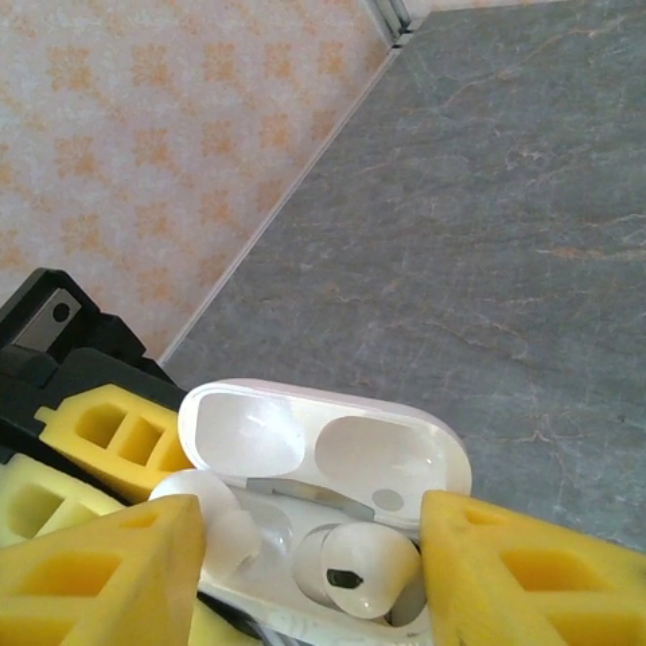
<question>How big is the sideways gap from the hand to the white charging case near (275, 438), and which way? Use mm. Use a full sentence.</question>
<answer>To be in line with the white charging case near (275, 438), the fingertips should slide 7mm left.</answer>
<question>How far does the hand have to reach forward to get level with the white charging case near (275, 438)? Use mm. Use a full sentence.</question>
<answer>To be level with the white charging case near (275, 438), the gripper must still advance 16mm.</answer>
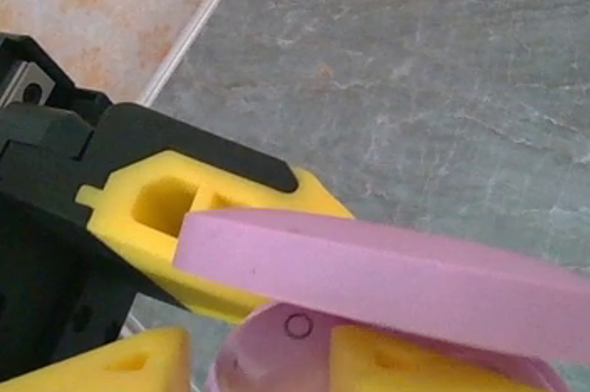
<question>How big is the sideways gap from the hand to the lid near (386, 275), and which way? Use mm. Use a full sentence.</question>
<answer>To be in line with the lid near (386, 275), the fingertips should slide 13mm right.</answer>
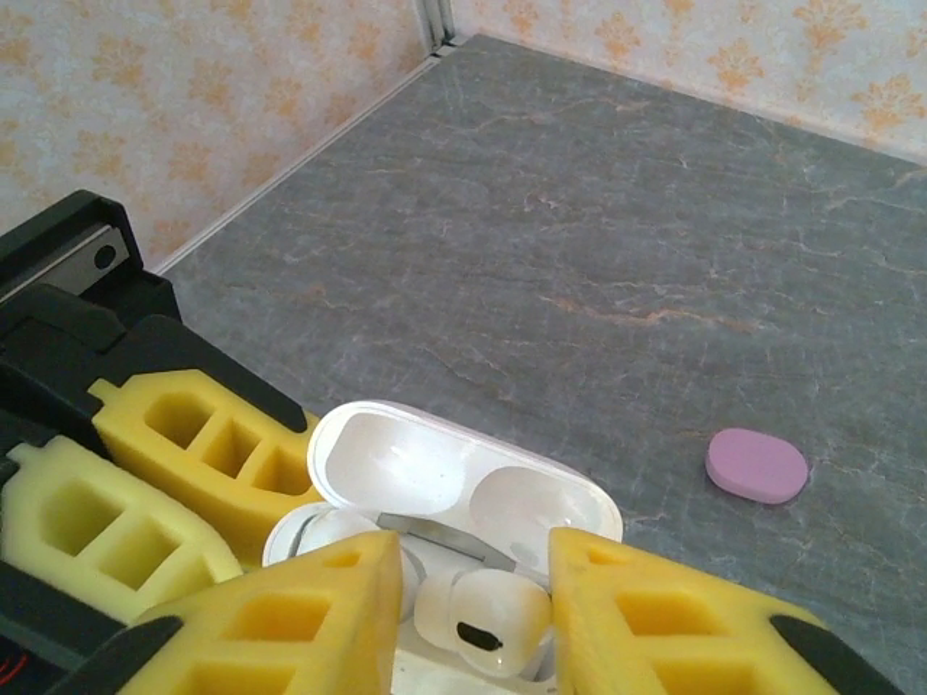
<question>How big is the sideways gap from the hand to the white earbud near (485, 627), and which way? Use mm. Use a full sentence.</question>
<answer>To be in line with the white earbud near (485, 627), the fingertips should slide 2mm right.</answer>
